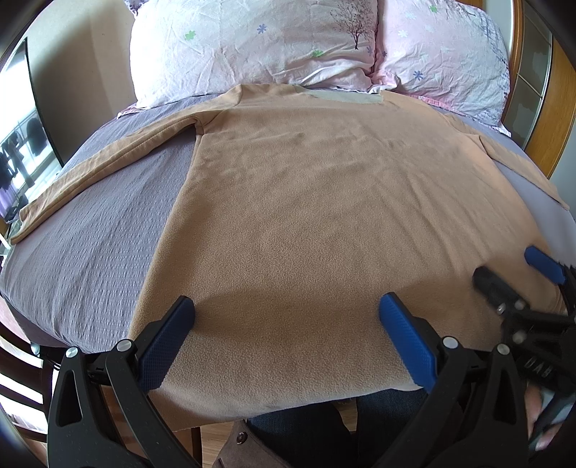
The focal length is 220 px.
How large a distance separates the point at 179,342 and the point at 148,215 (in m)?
0.126

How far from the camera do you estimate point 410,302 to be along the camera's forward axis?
0.375ft

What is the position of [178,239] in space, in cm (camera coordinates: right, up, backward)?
(-7.4, -0.2, -14.1)

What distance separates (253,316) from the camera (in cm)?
11.3

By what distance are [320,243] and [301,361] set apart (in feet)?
0.237

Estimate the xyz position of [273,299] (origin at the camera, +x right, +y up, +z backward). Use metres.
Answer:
(-0.006, -0.035, -0.119)

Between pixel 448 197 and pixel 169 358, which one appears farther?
pixel 448 197

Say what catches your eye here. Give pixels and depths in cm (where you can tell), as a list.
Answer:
- bed [90, 245]
- pillows [252, 47]: 30.5 cm

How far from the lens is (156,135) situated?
0.747 feet

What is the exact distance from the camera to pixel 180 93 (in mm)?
372

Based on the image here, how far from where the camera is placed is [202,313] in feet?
0.372

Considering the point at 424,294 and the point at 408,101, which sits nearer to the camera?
the point at 424,294

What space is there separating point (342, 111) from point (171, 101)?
37.6cm

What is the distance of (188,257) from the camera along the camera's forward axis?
0.134 meters

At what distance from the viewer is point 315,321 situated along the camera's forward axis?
111 millimetres

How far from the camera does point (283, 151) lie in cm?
20.7

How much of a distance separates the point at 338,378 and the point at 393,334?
35mm

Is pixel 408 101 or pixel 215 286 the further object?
pixel 408 101
